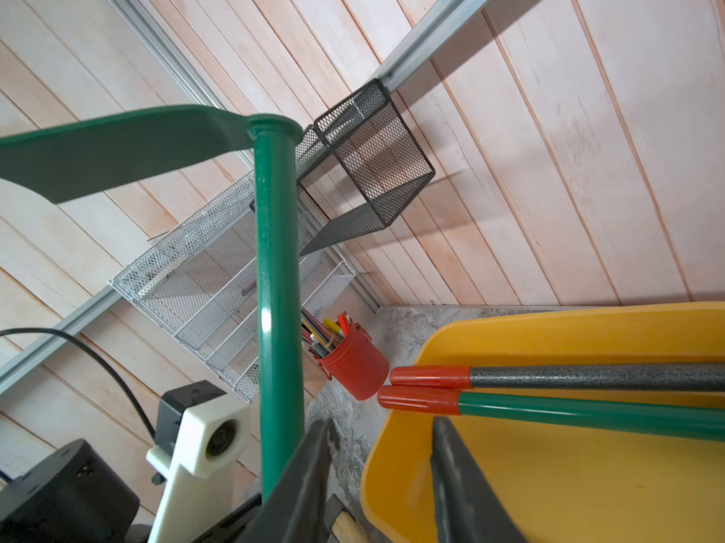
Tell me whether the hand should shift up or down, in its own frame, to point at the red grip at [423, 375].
Down.
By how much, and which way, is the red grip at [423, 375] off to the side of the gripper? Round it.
Right 5 cm.
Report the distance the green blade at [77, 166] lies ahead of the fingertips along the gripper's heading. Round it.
9 cm.
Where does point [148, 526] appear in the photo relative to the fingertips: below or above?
Below.
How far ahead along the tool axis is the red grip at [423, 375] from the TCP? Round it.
23 cm.
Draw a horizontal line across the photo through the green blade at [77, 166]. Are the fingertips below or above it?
Below.
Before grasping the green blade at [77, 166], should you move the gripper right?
No.
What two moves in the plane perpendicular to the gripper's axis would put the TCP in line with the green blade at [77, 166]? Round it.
Left 14 cm, then up 6 cm.
